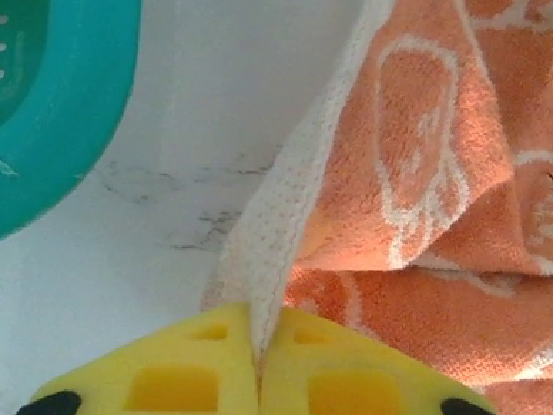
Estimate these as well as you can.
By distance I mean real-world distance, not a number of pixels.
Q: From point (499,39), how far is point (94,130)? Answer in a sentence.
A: I'd say 6in.
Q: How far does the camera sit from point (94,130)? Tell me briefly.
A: Estimated at 3in.
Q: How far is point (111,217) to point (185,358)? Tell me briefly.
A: About 5in.
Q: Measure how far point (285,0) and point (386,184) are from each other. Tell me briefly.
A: Roughly 3in in a straight line.
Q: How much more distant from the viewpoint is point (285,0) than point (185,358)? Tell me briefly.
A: Just about 5in.
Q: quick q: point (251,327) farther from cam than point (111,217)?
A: no
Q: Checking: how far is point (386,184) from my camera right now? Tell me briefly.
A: About 6in from the camera.
